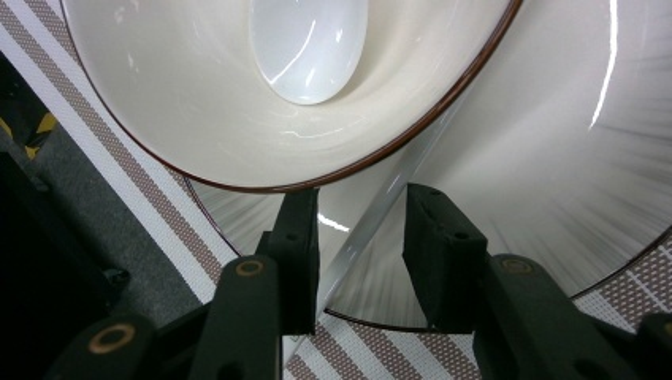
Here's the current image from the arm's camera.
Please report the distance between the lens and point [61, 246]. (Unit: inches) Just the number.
42.8

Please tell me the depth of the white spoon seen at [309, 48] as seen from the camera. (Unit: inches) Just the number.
4.6

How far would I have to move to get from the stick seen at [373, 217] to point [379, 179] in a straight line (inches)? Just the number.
0.6

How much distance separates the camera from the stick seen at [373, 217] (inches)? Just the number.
5.6

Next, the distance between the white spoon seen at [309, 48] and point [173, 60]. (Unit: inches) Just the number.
1.8

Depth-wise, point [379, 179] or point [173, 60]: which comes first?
point [173, 60]

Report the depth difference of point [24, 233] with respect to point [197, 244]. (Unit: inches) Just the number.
35.2

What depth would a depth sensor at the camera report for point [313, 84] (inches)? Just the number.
4.8

